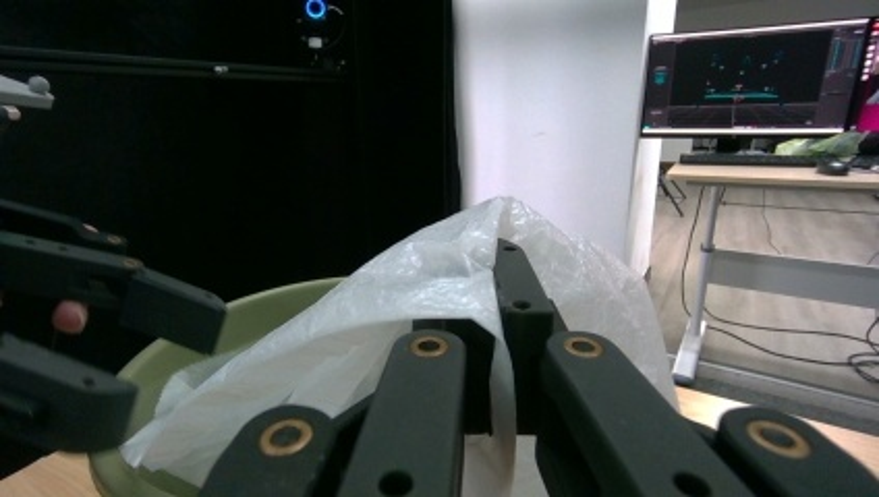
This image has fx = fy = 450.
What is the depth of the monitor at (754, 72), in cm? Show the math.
True size ≈ 34.7 cm
Opposite edges: (753, 28), (756, 135)
Size in the image = √((756 − 753)² + (135 − 28)²) = 107 px
Depth = focal length × true size / size in the image = 450 × 34.7 / 107 = 145.9 cm
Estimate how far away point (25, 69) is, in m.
0.849
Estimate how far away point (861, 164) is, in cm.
127.9
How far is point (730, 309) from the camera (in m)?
2.065
